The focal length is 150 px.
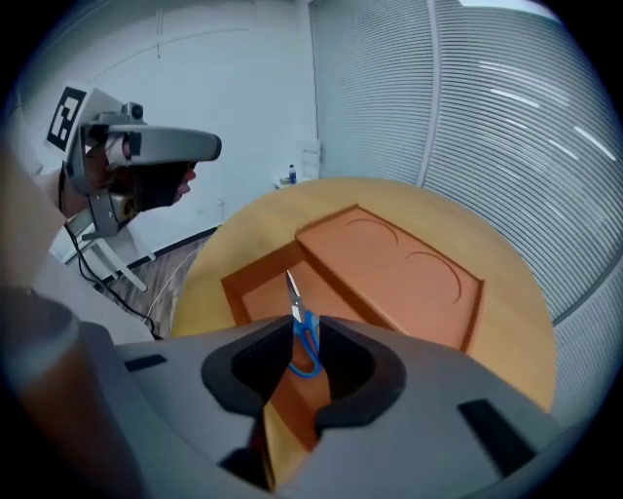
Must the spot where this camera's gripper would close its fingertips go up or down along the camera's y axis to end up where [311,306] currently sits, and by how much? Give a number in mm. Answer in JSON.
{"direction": "down", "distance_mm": 32}

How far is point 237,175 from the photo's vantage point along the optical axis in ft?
4.72

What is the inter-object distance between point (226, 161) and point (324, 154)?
103.3 cm

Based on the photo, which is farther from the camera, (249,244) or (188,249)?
(188,249)

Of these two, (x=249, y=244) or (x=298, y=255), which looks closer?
(x=298, y=255)

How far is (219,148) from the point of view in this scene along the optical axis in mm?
112

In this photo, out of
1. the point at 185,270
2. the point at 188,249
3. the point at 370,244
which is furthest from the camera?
the point at 188,249

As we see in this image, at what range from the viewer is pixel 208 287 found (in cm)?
23.4

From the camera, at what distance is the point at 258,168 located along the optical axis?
1500 mm

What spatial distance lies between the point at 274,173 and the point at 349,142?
95.9 centimetres

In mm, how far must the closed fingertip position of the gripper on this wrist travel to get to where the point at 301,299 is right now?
101

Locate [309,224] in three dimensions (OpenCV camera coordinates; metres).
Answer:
(-0.004, -0.033, 0.223)

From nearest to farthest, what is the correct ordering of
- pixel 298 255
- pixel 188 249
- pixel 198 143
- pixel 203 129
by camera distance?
pixel 198 143, pixel 298 255, pixel 203 129, pixel 188 249

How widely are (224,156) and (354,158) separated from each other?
1.29 m

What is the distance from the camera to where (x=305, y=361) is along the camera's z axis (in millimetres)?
142

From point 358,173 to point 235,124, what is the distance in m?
1.30

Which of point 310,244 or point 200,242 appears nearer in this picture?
point 310,244

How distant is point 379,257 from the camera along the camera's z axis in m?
0.18

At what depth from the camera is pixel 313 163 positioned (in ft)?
4.90

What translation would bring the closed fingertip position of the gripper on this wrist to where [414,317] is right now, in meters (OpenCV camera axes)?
(0.108, 0.017, 0.013)

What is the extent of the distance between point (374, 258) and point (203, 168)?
1779 mm

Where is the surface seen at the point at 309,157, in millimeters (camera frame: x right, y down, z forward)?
(-28, -1014, 1525)

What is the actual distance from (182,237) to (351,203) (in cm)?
201.2

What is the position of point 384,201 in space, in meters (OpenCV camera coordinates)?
(0.250, -0.154, 0.458)

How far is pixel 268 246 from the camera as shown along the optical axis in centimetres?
31.2

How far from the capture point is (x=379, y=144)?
2.736 feet

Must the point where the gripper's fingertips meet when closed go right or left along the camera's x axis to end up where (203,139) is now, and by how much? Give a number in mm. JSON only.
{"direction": "left", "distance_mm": 84}
